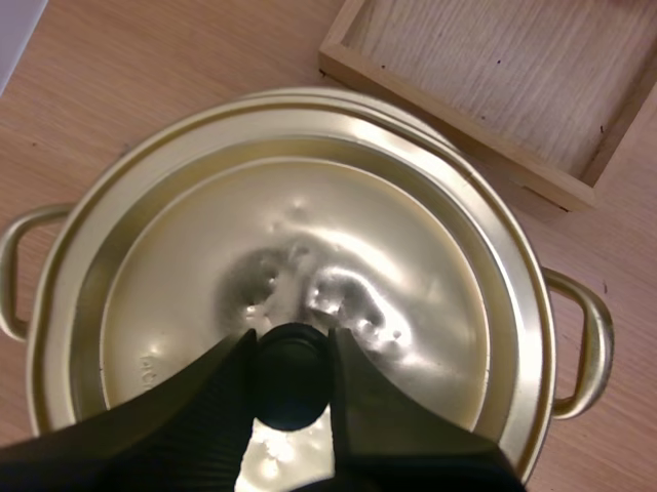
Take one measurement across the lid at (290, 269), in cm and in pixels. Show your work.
Physical size ~ 15.9 cm
Edge pixels: (54, 247), (546, 294)
Size in pixels = sqrt((546 - 54)**2 + (294 - 247)**2) = 494 px
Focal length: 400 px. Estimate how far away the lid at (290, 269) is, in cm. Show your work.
Depth = focal length * physical size / size in pixels = 400 * 15.9 / 494 = 12.9 cm
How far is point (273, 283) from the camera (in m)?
0.14
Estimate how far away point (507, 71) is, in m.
0.21
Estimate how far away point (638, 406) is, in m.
0.23
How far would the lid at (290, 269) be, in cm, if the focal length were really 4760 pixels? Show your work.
Depth = focal length * physical size / size in pixels = 4760 * 15.9 / 494 = 153.2 cm
